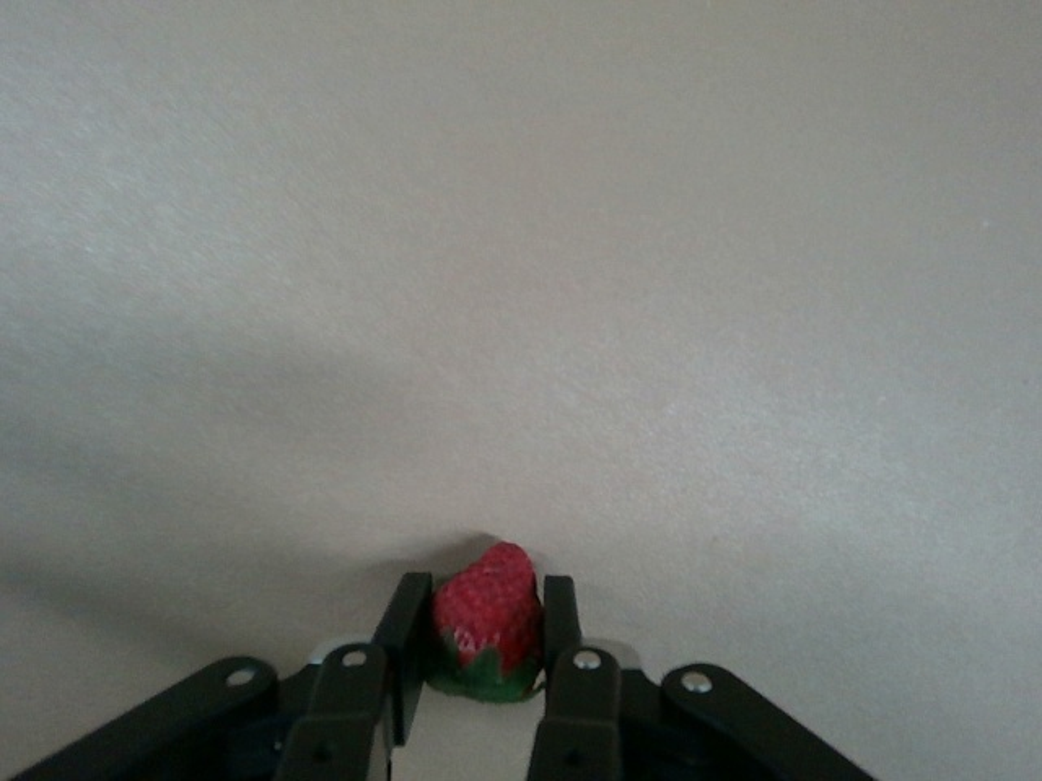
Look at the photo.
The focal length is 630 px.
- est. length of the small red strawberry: 4 centimeters
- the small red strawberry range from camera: 14 centimeters
